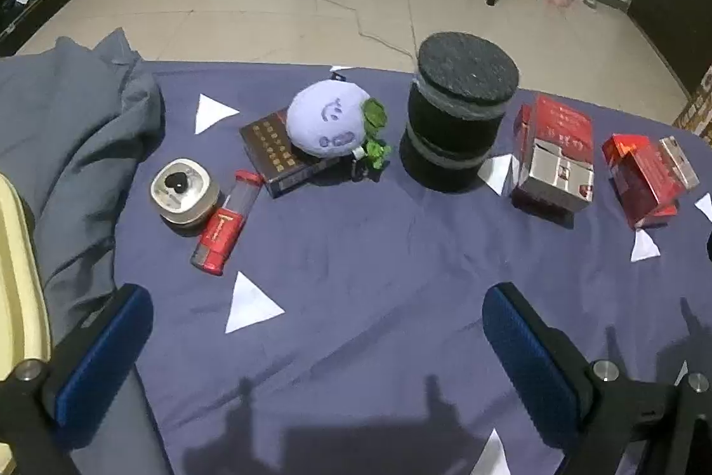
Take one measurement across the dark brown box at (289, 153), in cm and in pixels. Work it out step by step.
Actual size ≈ 5.8 cm
Endpoints: (267, 115), (306, 182)
Size in the image = sqrt((306 - 267)^2 + (182 - 115)^2) = 78 px
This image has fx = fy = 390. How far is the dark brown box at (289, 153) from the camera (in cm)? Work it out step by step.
Depth = focal length * actual size / size in the image = 390 * 5.8 / 78 = 29.0 cm
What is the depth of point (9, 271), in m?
0.211
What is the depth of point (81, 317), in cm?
21.2
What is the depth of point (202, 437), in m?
0.187
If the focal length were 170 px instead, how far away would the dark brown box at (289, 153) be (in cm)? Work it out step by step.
Depth = focal length * actual size / size in the image = 170 * 5.8 / 78 = 12.6 cm
